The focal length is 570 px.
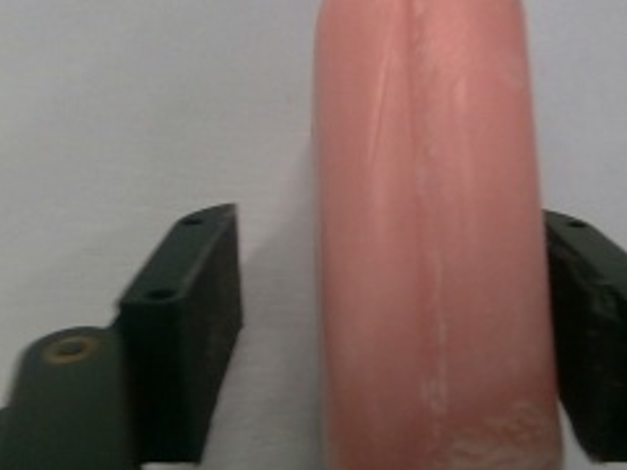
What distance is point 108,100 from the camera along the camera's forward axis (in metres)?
0.13

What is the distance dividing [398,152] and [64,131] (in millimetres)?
87

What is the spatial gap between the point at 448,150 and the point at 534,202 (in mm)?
13

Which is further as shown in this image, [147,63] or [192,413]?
[147,63]

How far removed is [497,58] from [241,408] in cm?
8.2

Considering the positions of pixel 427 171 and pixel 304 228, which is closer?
pixel 427 171

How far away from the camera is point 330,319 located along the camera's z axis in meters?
0.07

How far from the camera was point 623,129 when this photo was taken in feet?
0.42

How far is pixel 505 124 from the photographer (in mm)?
72

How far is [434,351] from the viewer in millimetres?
66

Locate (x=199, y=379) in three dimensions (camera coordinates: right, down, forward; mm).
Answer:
(-16, 20, 80)

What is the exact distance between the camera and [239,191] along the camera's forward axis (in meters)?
0.12

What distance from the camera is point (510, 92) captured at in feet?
0.24

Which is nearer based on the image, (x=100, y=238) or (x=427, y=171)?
(x=427, y=171)

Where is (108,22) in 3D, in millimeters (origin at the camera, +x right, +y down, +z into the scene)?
(-46, -48, 132)

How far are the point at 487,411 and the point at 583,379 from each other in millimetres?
22

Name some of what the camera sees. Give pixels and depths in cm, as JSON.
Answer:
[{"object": "pink sausage", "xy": [434, 249], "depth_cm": 6.8}]

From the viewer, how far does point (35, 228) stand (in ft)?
0.41
